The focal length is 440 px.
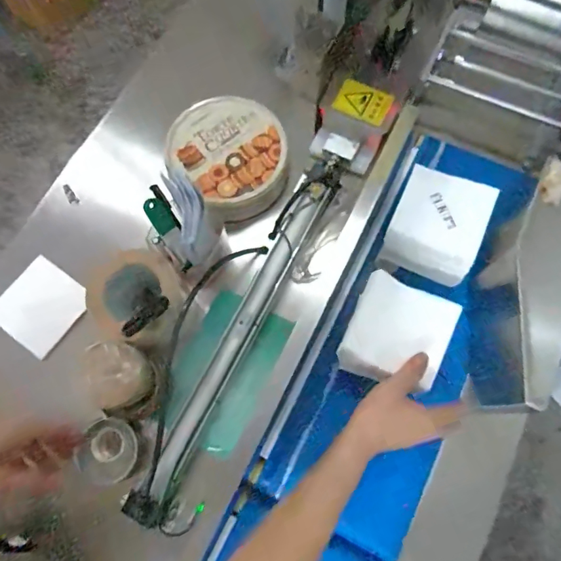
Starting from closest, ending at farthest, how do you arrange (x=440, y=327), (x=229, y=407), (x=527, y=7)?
(x=440, y=327)
(x=229, y=407)
(x=527, y=7)

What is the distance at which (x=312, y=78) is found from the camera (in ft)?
2.555

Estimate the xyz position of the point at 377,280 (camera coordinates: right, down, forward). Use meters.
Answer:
(0.127, 0.000, 0.574)

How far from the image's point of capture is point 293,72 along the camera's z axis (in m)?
0.764

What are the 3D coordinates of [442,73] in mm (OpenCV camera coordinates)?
(254, -324, 688)

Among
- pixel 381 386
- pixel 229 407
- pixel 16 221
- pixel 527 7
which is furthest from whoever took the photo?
pixel 16 221

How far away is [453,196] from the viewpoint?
1.917 ft

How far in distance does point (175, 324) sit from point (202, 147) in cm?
28.1

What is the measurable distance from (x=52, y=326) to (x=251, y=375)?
303 millimetres

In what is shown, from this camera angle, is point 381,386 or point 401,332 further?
point 401,332

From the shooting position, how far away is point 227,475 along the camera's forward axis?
0.569 m

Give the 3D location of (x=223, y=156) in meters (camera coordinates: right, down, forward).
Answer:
(-0.085, -0.186, 0.659)

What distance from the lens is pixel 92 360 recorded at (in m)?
0.542

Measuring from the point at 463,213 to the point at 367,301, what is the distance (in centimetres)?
17.0

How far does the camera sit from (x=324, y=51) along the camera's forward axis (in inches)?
29.05

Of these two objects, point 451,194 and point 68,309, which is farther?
point 68,309

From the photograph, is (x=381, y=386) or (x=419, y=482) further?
(x=419, y=482)

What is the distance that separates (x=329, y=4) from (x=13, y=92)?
1.415m

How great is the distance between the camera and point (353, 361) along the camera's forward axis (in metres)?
0.561

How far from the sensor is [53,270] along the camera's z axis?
658mm

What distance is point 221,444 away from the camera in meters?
0.587

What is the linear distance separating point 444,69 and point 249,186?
362 millimetres

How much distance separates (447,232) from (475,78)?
0.293 meters
